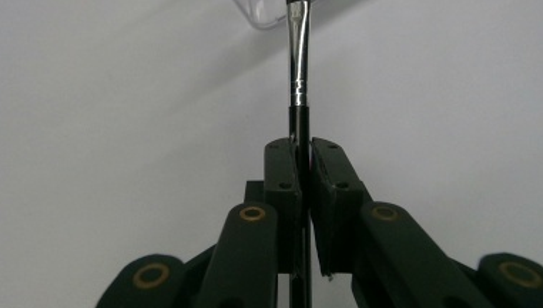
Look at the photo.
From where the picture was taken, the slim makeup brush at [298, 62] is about 3.7 inches away.
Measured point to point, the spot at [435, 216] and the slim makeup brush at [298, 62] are 3.8 inches apart.
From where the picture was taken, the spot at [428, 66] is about 6.3 inches away.
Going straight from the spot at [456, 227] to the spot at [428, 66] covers 3.2 inches.
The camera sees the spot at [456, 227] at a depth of 5.4 inches.
